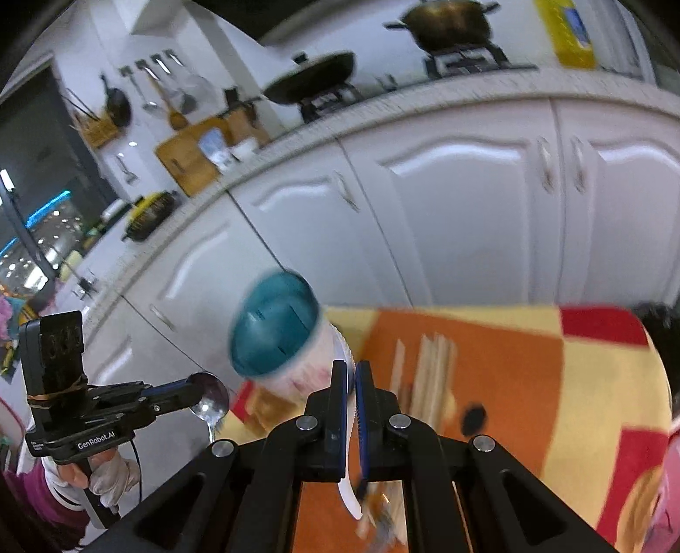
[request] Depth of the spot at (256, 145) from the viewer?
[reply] Its depth is about 92.5 cm.
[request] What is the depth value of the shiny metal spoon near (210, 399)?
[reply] It's roughly 17.5 cm from the lens.
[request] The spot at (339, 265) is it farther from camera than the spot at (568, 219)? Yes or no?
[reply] yes
